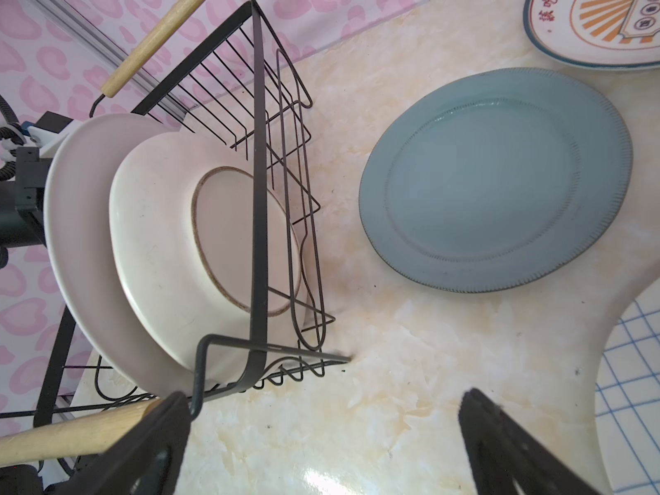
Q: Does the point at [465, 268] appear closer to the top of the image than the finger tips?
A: yes
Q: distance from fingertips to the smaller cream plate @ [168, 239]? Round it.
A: 15 centimetres
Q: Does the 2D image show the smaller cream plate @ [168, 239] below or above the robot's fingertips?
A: above
